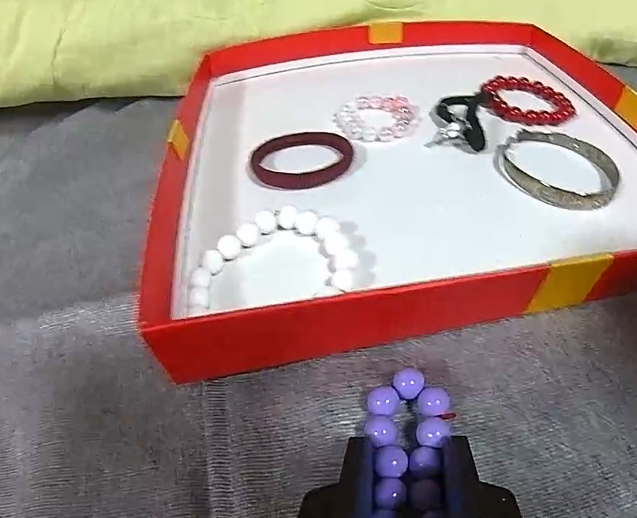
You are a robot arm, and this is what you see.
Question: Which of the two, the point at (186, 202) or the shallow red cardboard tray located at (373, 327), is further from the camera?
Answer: point at (186, 202)

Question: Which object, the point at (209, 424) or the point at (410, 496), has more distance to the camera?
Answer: point at (209, 424)

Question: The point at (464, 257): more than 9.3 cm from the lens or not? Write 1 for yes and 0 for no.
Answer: 1

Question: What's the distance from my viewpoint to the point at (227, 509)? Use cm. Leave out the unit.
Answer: 11.5

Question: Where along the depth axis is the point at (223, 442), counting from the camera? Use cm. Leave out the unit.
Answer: 13.1

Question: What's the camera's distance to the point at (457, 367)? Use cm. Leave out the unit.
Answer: 13.8

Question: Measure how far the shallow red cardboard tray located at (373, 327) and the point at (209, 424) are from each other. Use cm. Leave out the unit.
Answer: 6.2

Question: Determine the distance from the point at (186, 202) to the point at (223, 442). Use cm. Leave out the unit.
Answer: 11.8

